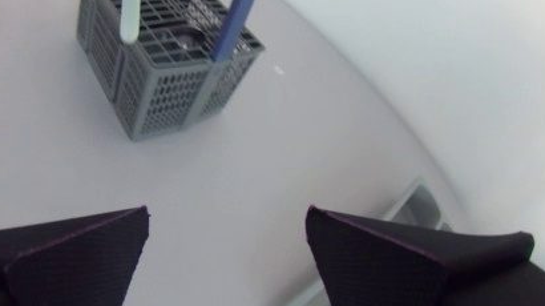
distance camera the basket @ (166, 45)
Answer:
~26.0 cm.
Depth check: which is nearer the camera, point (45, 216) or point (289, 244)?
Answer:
Point (45, 216).
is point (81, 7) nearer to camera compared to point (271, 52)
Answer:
Yep.
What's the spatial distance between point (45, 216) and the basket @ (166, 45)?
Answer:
~20.3 cm.
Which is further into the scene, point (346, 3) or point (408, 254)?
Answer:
Point (346, 3).
